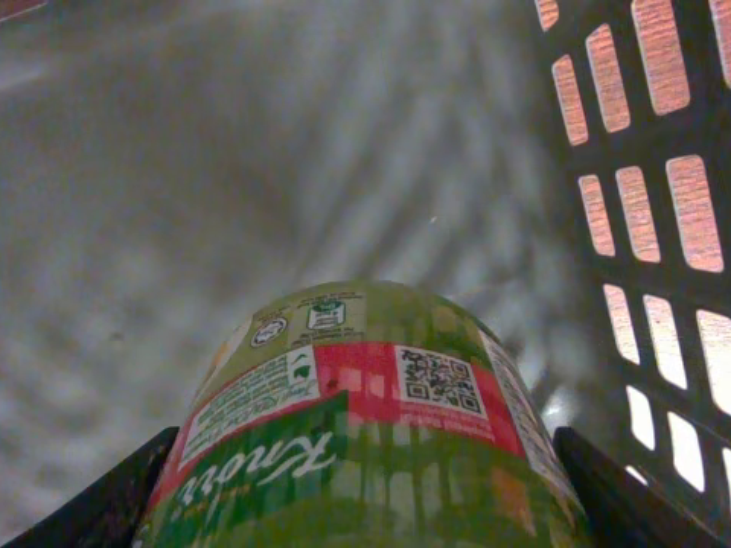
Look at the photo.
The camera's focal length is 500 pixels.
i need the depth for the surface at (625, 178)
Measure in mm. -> Around 128mm.
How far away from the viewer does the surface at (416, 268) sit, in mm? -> It's 184mm away.
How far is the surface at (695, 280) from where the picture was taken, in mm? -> Approximately 111mm.
